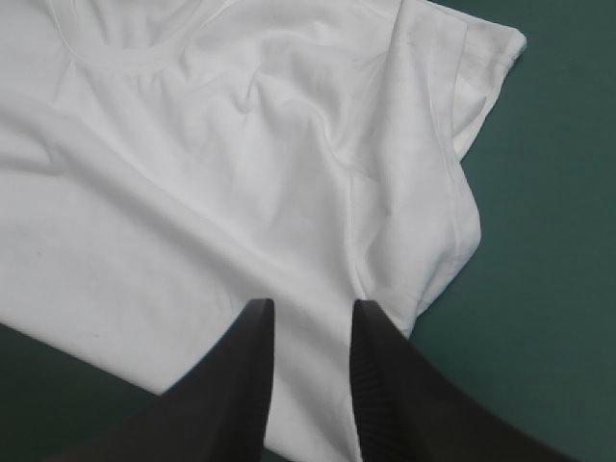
Euclidean distance to the T-shirt located at (241,144) from fingertips (millimetres):
229
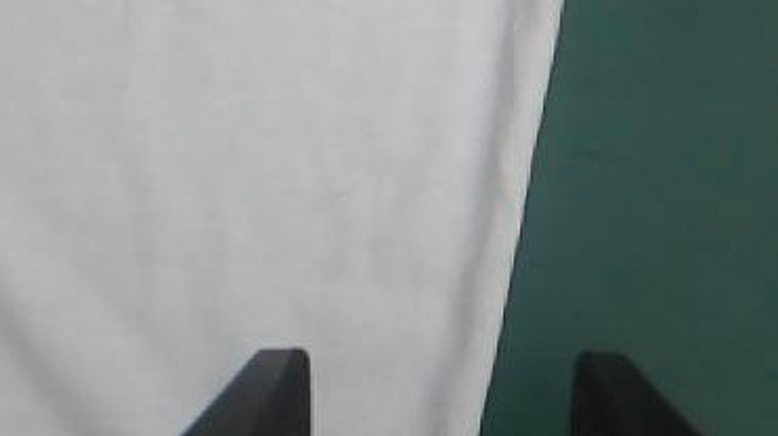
Euclidean distance to the T-shirt located at (137,13) from fingertips (millimetres):
221
